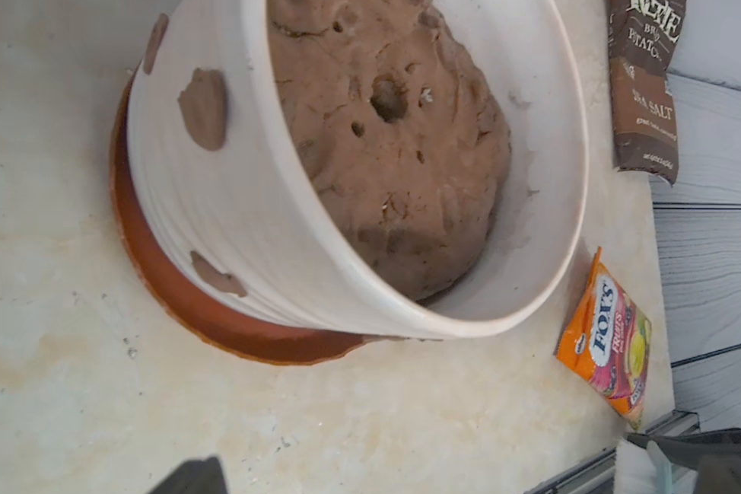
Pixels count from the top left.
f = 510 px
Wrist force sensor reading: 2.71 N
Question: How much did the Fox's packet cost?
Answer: The photo doesn't show a price, so I can't tell.

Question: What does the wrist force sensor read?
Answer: The wrist force sensor reads 2.71 N.

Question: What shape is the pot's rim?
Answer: Round

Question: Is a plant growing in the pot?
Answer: No, there's no plant.

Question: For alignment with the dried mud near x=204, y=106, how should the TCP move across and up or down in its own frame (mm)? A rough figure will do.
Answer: Left by 78 millimeters / up by 31 millimeters.

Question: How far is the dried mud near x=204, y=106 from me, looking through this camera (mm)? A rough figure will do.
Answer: 169 millimeters.

